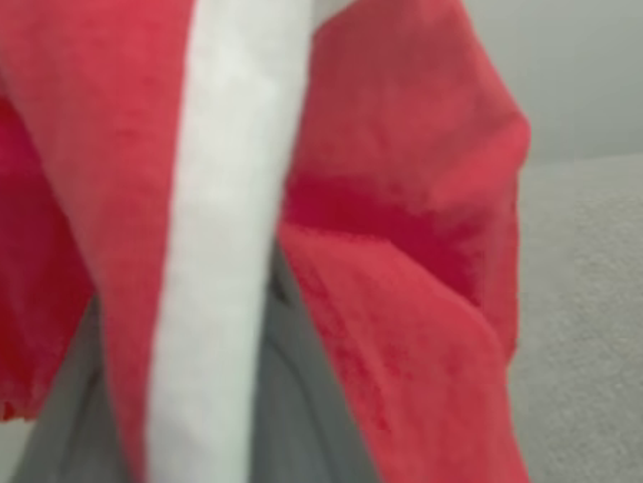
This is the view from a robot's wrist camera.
Prompt: Say the depth of pixel x=626, y=19.
Response: The depth is 29.7 inches.

Prompt: Guess how far pixel x=572, y=108 is from the lens.
Response: It's roughly 31.4 inches from the lens.

Prompt: Range to pixel x=543, y=250?
Response: Roughly 14.5 inches.

Prompt: Work out how far pixel x=610, y=350 is from the camera's viewpoint.
Response: Pixel x=610, y=350 sits about 12.1 inches away.

Prompt: Quick sanity check: pixel x=574, y=76 more than 10 inches out from the camera? Answer yes or no.
Response: yes

Prompt: What's the range from the camera to pixel x=546, y=414?
Response: Depth: 11.2 inches.

Prompt: Check: pixel x=595, y=198 nearer than 40 inches to camera? Answer yes or no.
Response: yes

Prompt: Measure the straight-line distance from pixel x=610, y=350 to pixel x=626, y=19.
Response: Roughly 22.0 inches in a straight line.

